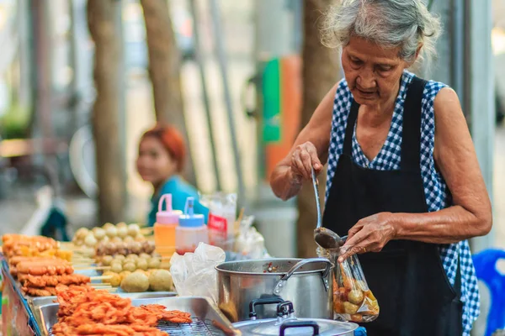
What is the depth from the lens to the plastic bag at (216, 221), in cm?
636.8
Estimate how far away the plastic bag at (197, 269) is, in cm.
516.5
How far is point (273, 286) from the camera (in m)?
4.163
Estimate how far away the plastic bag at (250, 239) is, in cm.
638.2
